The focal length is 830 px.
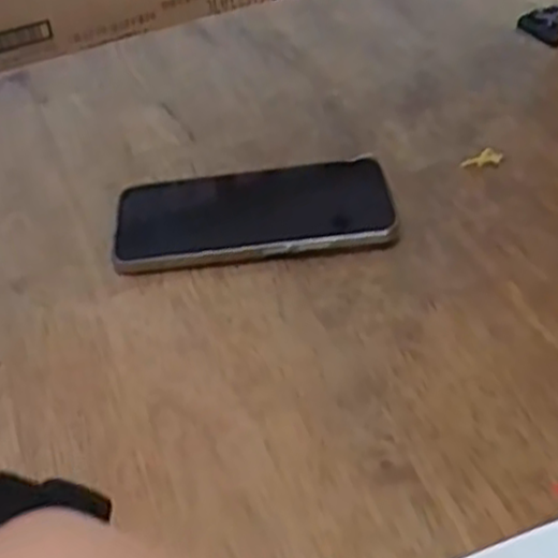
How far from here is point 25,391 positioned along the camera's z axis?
39.7 cm

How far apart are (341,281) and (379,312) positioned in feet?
0.10

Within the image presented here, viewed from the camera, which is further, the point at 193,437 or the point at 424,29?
the point at 424,29

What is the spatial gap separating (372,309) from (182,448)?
4.80 inches

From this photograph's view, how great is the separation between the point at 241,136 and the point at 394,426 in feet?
0.88

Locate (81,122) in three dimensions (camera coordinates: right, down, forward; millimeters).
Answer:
(-145, -114, 594)

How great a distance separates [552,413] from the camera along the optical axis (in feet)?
1.22

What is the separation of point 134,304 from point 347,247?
12.1 centimetres

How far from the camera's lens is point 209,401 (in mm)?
389

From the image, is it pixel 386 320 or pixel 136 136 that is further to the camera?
pixel 136 136

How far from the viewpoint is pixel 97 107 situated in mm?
615

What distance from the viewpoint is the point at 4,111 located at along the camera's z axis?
0.62 meters

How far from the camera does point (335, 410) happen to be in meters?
0.38

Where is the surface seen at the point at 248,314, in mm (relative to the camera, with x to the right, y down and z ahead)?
(-16, 18, 431)

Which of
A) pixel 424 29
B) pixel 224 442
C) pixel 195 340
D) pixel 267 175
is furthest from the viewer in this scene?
pixel 424 29

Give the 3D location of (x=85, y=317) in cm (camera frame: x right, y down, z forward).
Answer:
(-10.4, 2.0, 44.3)

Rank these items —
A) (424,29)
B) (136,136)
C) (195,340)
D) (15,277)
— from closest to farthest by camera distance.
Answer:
(195,340) → (15,277) → (136,136) → (424,29)

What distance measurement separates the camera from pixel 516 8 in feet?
2.25

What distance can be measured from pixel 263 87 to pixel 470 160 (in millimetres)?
181

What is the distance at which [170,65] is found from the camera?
0.66 m

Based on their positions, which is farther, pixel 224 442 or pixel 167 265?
pixel 167 265

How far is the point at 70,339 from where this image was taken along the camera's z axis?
0.43 m

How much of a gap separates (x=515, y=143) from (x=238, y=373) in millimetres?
256
